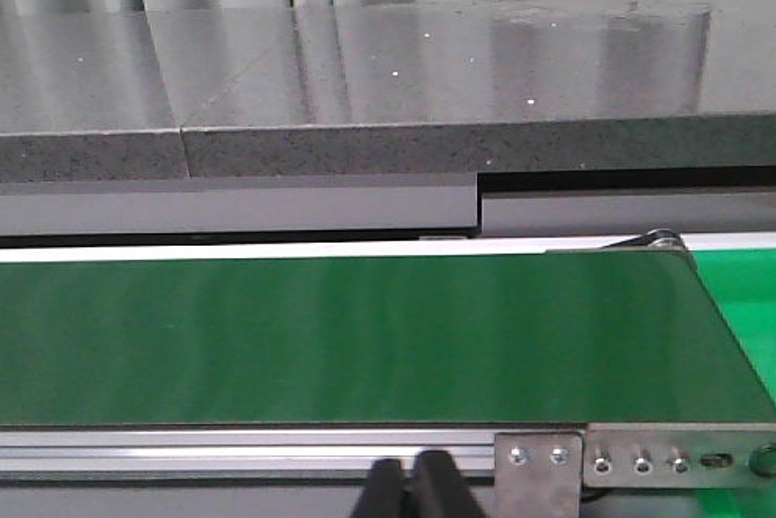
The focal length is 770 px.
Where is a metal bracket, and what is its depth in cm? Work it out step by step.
Pixel: (537, 465)
Edges: (496, 499), (579, 499)
Size in pixels = 579 - 496 = 83 px
Real size ≈ 3.2 cm
Distance = focal length * real size / size in pixels = 770 * 3.2 / 83 = 29.7 cm
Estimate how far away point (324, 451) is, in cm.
30.5
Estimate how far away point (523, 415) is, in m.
0.30
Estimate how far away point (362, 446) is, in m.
0.30
